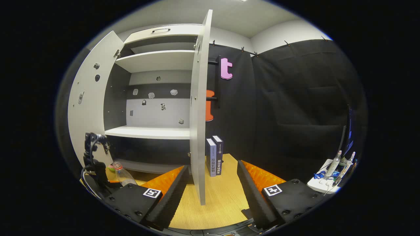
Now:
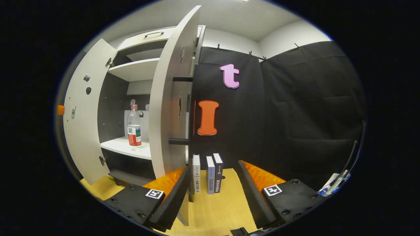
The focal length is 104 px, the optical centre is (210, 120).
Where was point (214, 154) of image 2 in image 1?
[214, 136]
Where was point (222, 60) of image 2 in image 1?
[217, 54]
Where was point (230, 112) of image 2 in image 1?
[224, 100]
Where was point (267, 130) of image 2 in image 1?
[259, 118]
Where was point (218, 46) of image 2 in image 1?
[213, 42]
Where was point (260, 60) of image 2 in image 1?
[251, 55]
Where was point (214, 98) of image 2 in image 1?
[210, 88]
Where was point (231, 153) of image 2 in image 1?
[227, 138]
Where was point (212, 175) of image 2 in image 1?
[214, 154]
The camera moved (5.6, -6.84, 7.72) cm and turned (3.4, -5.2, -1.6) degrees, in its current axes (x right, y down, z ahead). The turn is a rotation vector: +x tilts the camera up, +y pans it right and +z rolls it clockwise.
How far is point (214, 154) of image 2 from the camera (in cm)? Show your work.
In image 1: (214, 136)
Lens distortion: too large to triangulate
Depth by eye ≈ 59.8 cm
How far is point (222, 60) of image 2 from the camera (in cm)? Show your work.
In image 1: (217, 54)
Lens distortion: too large to triangulate
Depth by eye ≈ 82.3 cm
